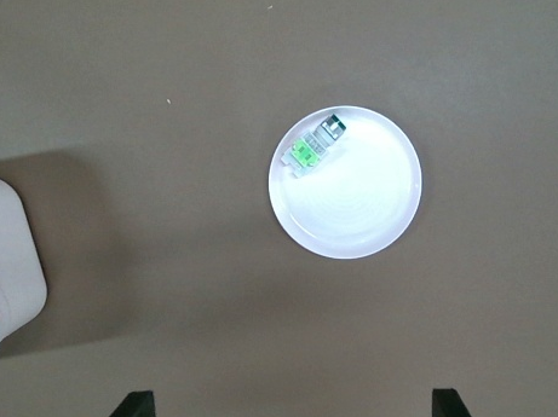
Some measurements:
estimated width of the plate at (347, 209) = 184 millimeters
